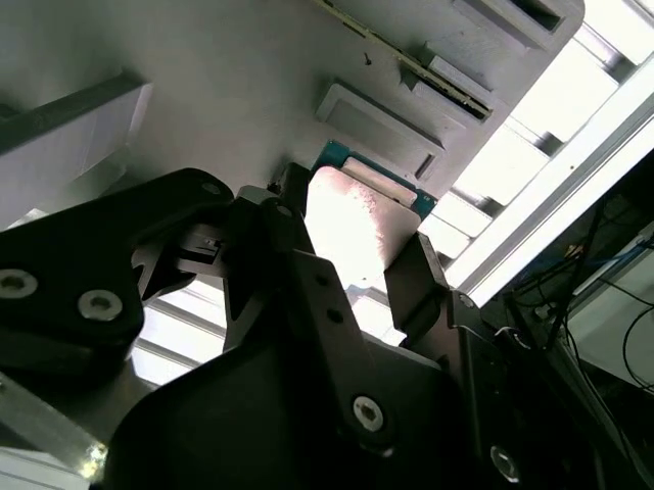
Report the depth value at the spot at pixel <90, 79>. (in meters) 0.176
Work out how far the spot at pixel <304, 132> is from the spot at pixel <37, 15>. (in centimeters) 11.8
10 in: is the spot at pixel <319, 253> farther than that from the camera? nope
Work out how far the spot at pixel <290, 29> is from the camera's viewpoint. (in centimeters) 16.2
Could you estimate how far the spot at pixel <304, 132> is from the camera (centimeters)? 18.5
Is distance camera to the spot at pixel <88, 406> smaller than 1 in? nope
